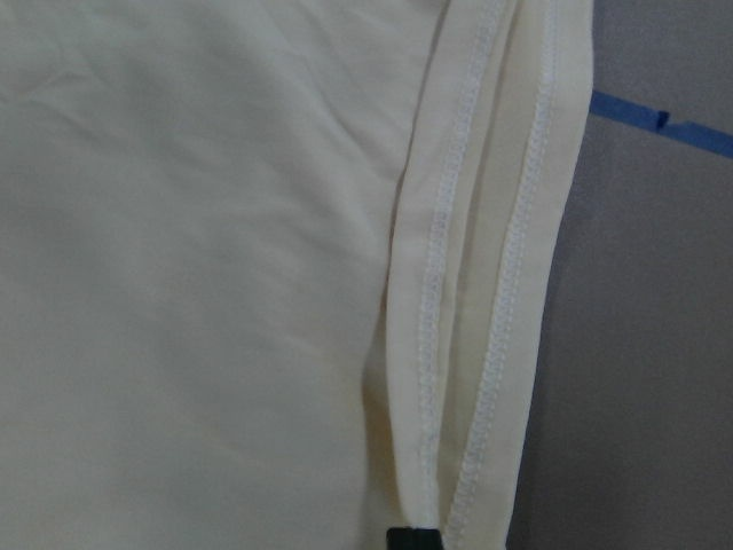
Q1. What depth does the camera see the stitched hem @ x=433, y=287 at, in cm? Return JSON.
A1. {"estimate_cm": 18.4}

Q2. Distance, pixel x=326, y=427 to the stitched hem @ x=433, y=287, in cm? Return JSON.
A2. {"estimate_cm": 6.0}

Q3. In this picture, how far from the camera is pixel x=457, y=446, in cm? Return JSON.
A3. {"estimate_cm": 17.3}

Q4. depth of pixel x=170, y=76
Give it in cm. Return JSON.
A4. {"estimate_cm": 20.2}

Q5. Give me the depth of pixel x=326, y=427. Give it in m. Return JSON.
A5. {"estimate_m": 0.177}

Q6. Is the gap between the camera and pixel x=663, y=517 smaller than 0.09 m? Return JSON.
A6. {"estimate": false}

